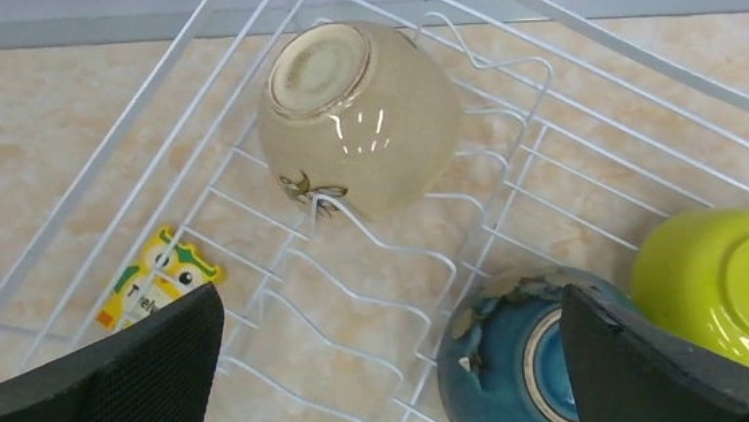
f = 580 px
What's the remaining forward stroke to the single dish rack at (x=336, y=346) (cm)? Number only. 9.5
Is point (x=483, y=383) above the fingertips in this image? no
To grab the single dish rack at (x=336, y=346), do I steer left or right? left
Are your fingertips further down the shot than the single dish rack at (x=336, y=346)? no
